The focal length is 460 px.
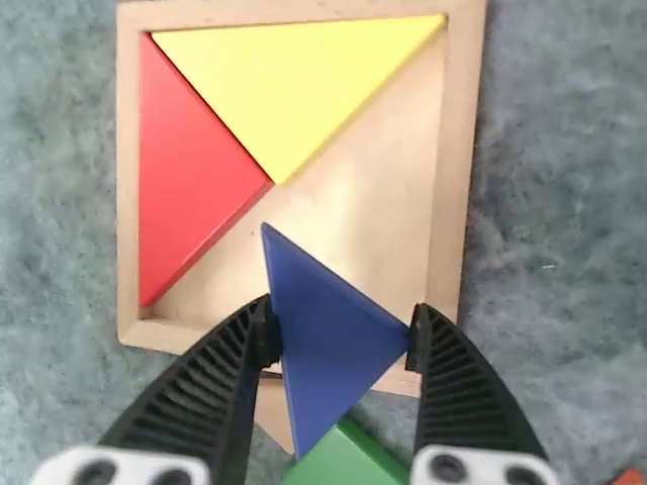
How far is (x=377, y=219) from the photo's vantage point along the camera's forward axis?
151mm

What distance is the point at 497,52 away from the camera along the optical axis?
0.440 feet

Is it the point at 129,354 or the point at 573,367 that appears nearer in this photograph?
the point at 573,367

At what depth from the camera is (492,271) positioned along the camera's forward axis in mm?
143

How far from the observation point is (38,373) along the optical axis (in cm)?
22.1

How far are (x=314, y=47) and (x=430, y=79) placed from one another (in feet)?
0.121

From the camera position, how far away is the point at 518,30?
131 millimetres

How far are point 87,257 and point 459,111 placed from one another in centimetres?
16.3

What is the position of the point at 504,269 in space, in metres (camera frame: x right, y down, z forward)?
(0.057, 0.010, 0.142)

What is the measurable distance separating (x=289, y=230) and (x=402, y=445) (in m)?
0.084

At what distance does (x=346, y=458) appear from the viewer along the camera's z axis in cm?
16.0

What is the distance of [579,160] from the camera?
131mm

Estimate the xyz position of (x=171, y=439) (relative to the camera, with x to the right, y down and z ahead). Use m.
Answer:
(-0.026, 0.035, 0.081)

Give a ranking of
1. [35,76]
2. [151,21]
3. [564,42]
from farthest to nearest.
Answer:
[35,76] → [151,21] → [564,42]

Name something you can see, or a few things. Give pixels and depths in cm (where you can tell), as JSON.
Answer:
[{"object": "red triangle", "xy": [187, 183], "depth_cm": 16.7}, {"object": "yellow triangle", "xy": [294, 80]}, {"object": "dark blue triangle", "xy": [330, 344]}, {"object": "square wooden tray", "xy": [459, 152], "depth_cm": 13.7}, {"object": "green square", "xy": [348, 461], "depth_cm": 15.9}]

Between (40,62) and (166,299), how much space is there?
116mm

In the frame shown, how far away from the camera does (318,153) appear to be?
151mm

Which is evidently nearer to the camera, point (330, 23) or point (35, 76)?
point (330, 23)
